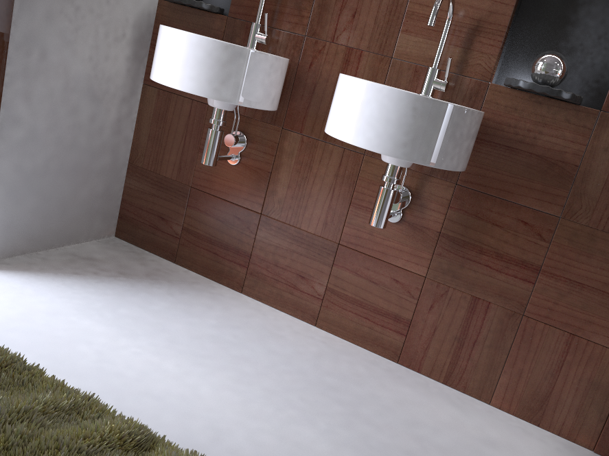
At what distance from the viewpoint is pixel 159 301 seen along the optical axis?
2040 millimetres

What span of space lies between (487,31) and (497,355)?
0.99 metres

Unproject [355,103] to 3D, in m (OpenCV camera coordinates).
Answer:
(0.13, -0.32, 1.57)

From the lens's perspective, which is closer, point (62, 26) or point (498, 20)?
point (498, 20)

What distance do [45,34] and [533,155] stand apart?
5.01 feet

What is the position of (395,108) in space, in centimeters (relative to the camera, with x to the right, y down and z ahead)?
(23, -30, 151)

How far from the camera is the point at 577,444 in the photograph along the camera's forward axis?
1826 millimetres

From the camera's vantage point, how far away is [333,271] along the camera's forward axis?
2103 millimetres

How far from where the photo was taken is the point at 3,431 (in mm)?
523

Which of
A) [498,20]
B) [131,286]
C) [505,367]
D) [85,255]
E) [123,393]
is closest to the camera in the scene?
[123,393]

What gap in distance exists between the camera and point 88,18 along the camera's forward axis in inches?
79.3

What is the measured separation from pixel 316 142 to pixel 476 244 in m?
0.63

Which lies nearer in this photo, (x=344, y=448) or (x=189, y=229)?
(x=344, y=448)

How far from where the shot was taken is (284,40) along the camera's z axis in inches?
81.4

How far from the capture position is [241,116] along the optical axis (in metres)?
2.18

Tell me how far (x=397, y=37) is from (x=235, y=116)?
618mm

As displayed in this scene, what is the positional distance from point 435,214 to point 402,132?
476 mm

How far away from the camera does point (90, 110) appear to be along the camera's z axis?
7.08 ft

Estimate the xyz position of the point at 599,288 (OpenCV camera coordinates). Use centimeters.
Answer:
(85, 17, 174)

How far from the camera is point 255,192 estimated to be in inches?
86.3

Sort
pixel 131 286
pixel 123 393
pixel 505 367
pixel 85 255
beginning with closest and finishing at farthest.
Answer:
pixel 123 393 → pixel 505 367 → pixel 131 286 → pixel 85 255

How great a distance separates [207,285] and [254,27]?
3.07ft

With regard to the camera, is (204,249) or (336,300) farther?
(204,249)
